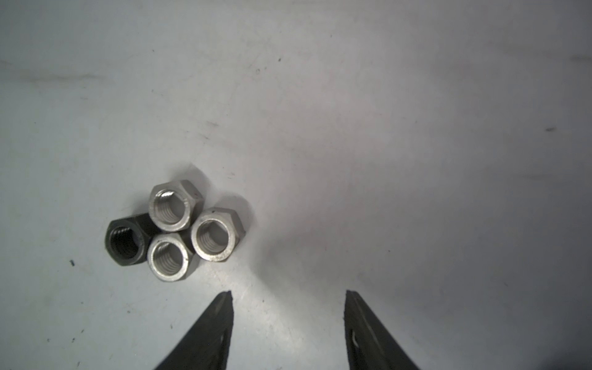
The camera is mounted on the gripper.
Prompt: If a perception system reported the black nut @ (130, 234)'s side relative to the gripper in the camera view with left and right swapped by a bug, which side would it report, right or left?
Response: Right.

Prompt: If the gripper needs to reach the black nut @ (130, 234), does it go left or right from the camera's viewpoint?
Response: Left.

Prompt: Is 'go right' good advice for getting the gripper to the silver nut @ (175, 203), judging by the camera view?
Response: No.

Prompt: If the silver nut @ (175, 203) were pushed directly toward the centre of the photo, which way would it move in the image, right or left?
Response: Right.

